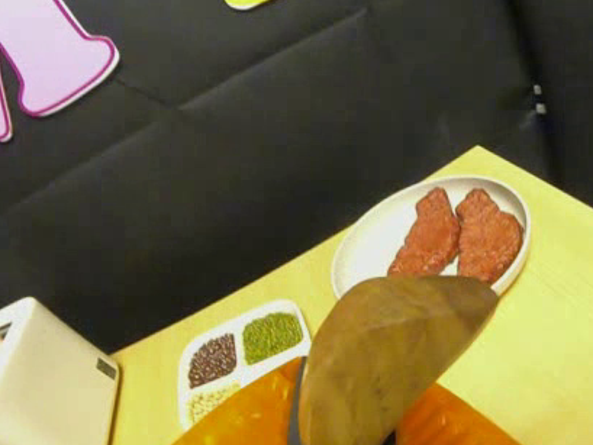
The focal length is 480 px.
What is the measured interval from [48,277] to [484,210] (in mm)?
595

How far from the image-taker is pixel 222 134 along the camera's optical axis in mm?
621

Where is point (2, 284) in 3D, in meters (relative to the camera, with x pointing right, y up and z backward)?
(-0.446, -0.124, -0.602)

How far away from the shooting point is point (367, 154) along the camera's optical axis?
0.701 m

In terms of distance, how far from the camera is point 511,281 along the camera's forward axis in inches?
14.30

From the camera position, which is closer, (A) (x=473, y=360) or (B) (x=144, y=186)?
(A) (x=473, y=360)

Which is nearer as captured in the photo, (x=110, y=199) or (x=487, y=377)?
(x=487, y=377)

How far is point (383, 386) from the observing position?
0.093 m

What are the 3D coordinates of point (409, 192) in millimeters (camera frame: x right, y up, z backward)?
(127, 37, -515)

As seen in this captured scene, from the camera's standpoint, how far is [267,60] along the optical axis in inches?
23.58

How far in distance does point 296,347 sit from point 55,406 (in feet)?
0.875

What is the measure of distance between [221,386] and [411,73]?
0.564 m

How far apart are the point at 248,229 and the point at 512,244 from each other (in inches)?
15.87

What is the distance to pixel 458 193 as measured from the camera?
1.591 ft

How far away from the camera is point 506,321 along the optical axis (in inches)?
13.78

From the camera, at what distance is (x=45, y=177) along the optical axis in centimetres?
56.7

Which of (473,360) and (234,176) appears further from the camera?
(234,176)
